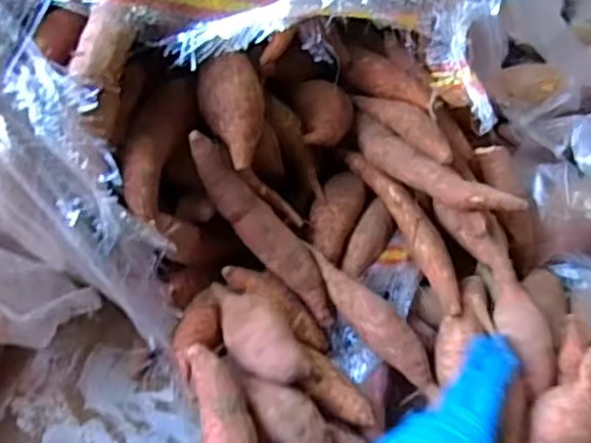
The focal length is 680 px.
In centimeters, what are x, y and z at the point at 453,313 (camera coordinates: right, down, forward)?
(11.4, 6.6, 48.3)

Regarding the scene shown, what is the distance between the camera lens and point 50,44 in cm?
44.2

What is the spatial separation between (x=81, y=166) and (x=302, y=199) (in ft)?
0.633

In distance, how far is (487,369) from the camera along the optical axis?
44.0 cm

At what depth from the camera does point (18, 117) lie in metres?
0.408

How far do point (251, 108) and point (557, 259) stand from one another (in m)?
0.277

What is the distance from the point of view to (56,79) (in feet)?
1.321

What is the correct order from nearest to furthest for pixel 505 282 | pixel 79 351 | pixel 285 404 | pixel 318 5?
pixel 318 5 → pixel 285 404 → pixel 505 282 → pixel 79 351

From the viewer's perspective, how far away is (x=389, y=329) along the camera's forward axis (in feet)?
1.572

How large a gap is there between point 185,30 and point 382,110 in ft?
0.566

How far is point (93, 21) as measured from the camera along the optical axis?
0.423 m

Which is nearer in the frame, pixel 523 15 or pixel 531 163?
pixel 523 15

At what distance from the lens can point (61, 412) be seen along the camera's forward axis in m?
0.511

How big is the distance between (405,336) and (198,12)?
10.36 inches

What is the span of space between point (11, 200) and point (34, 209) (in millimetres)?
15

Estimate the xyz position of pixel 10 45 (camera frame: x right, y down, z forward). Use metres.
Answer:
(-0.167, -0.105, 0.415)

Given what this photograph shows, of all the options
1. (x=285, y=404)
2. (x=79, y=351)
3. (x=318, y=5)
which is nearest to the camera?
(x=318, y=5)

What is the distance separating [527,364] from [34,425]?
1.127 feet

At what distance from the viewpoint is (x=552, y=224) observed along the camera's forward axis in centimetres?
51.8

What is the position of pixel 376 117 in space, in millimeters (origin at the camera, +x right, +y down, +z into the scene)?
(66, -84, 542)

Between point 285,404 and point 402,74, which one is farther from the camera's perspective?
point 402,74

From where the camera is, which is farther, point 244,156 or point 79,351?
point 79,351

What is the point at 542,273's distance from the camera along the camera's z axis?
0.536m
